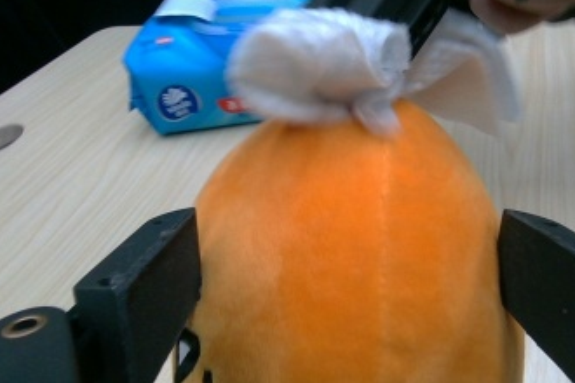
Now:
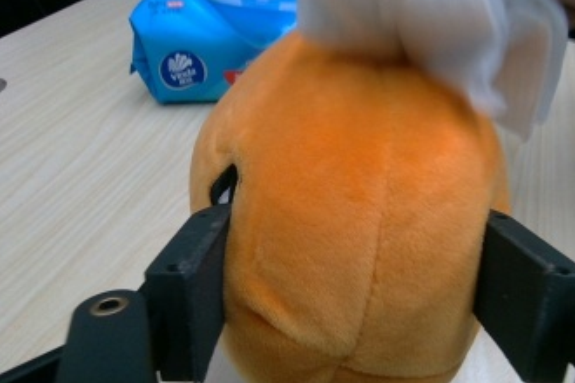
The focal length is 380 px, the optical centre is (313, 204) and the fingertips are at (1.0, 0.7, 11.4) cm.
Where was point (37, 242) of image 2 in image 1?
[54, 286]
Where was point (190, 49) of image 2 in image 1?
[182, 83]
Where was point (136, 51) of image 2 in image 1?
[133, 89]
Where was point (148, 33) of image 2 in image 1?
[142, 72]
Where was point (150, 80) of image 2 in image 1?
[149, 115]
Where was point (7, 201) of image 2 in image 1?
[27, 247]
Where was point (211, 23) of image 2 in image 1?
[199, 55]
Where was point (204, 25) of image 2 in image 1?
[192, 58]
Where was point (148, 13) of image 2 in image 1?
[140, 52]
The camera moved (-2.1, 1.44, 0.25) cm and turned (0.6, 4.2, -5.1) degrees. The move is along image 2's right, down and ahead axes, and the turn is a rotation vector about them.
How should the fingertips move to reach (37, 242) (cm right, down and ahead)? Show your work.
Match in image 1: (54, 286)
Lens distortion: small
Without the rotation = (54, 286) rotated by (-0.6, -4.2, 5.1) degrees = (3, 269)
Shift in x = 3 - 37 = -34 px
Pixels from centre = 3 - 313 = -310 px
Depth = (focal length * move right - pixels from centre * move ahead) / shift = (380 * (-2.1) - (-310) * 0.25) / (-34) = (-798 - (-77.5)) / (-34) = -720.5 / (-34) = 21.2 cm
Right of the camera ≈ -15.6 cm
Down from the camera ≈ 2.2 cm
From the fingertips = (right, down, depth) - fingertips = (-15.6, 2.2, 21.2) - (1.0, 0.7, 11.4) = (-16.6, 1.5, 9.8) cm
Would the fingertips close on that exact spot? no
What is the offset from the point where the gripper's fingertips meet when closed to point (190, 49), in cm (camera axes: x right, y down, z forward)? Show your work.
Match in image 1: (182, 83)
Lens distortion: small
Without the rotation = (182, 83) rotated by (-0.6, -4.2, 5.1) degrees = (162, 71)
Shift in x = 162 - 190 = -28 px
Pixels from centre = 162 - 313 = -151 px
Depth = (focal length * move right - pixels from centre * move ahead) / shift = (380 * (-2.1) - (-151) * 0.25) / (-28) = (-798 - (-37.75)) / (-28) = -760.25 / (-28) = 27.2 cm
Right of the camera = (x - centre x) * depth / focal length = (190 - 313) * 27.2 / 380 = -8.8 cm
Down from the camera = (y - centre y) * depth / focal length = (49 - 204) * 27.2 / 380 = -11.1 cm
From the fingertips = (right, down, depth) - fingertips = (-8.8, -11.1, 27.2) - (1.0, 0.7, 11.4) = (-9.8, -11.8, 15.8) cm
Would the fingertips close on that exact spot? no
